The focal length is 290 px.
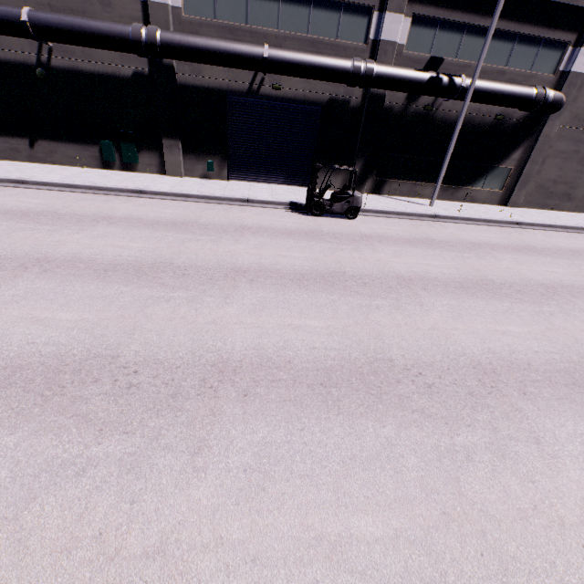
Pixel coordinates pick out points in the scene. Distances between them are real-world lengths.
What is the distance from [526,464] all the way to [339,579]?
10.2 feet

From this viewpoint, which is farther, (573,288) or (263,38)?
(263,38)

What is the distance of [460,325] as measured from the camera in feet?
23.1

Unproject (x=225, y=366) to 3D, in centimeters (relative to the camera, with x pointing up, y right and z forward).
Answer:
(-130, -116, 510)

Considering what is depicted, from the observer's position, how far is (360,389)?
16.3ft

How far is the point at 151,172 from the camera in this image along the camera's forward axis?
666 inches

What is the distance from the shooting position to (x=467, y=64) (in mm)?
15672

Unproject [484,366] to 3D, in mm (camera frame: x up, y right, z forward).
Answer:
(-1485, 3855, 5832)

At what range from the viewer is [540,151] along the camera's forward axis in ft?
59.5

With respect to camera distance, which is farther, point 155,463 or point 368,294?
point 368,294

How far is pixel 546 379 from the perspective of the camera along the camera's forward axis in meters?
5.70

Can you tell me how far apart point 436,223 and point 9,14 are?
21034 millimetres

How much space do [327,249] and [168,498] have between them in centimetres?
847

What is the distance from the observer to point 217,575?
9.17ft

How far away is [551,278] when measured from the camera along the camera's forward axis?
10234 mm

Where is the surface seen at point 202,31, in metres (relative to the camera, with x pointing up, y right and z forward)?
(12.49, -4.31, 14.00)

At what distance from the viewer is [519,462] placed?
163 inches

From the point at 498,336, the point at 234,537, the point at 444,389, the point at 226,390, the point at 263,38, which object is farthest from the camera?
the point at 263,38

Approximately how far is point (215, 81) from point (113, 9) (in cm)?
500

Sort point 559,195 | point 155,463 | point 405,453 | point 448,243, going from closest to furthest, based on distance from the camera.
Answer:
point 155,463, point 405,453, point 448,243, point 559,195

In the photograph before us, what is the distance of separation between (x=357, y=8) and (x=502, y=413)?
18.4 meters

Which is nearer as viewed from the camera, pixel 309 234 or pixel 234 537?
pixel 234 537

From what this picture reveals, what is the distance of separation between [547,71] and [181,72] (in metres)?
19.9
